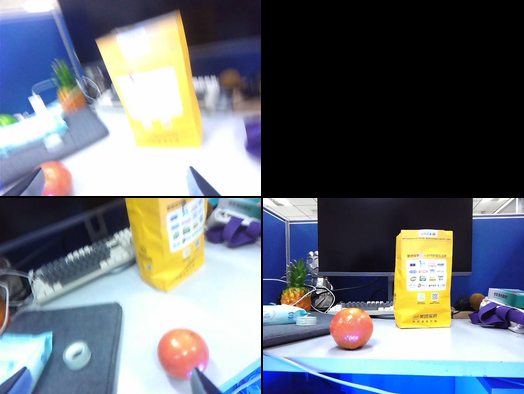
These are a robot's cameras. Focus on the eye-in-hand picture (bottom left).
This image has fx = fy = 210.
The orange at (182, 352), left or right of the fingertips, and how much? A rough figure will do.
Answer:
8cm right or so.
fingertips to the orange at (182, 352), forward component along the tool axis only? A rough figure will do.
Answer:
Roughly 15cm ahead of the tips.
